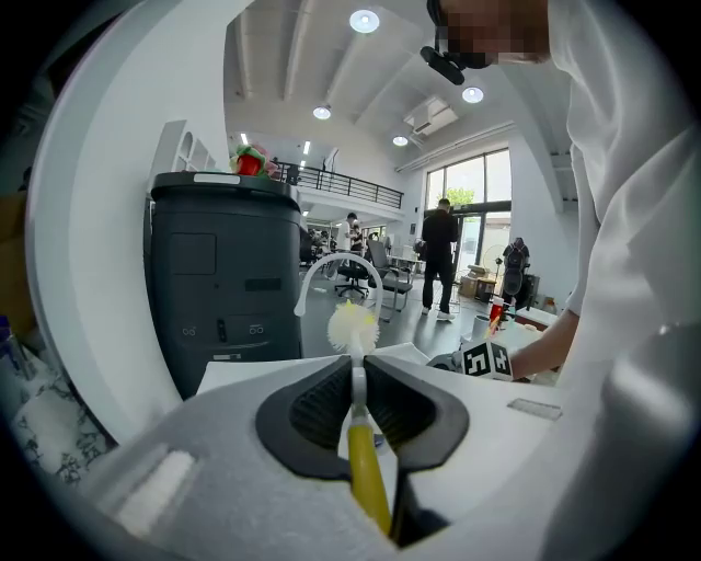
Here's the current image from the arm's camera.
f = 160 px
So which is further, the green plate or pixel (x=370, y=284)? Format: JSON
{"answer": null}

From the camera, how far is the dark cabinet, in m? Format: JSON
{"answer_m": 0.43}

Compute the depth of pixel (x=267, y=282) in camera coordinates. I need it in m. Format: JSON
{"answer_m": 0.51}

